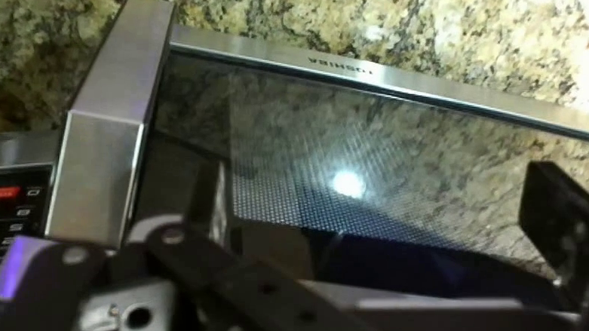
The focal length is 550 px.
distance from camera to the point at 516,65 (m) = 0.458
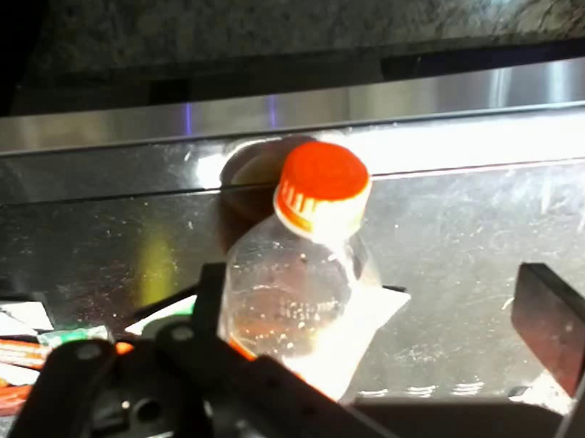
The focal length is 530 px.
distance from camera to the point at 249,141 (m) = 0.209
